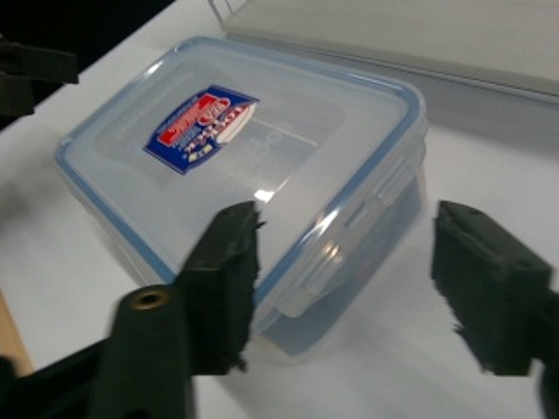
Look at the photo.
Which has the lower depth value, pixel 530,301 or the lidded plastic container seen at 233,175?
It's pixel 530,301.
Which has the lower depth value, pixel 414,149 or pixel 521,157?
It's pixel 414,149.
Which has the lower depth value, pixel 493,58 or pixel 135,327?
It's pixel 135,327.
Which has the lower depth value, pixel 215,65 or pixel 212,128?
It's pixel 212,128.
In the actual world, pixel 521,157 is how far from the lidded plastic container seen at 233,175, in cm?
Approximately 14.9 centimeters.
